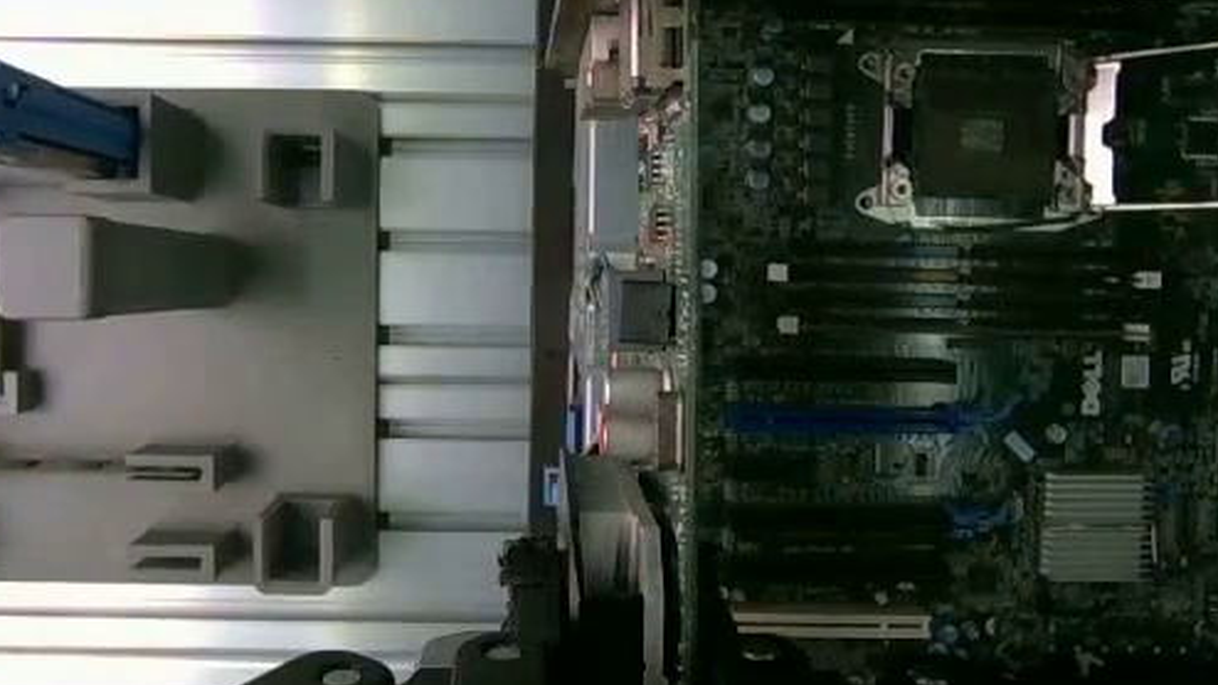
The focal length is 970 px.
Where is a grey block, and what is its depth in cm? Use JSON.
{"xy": [62, 267], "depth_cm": 26.4}
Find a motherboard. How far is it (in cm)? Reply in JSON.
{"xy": [962, 296], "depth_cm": 39.2}
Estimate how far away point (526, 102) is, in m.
0.407
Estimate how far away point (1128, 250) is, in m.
0.391
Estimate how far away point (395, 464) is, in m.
0.413
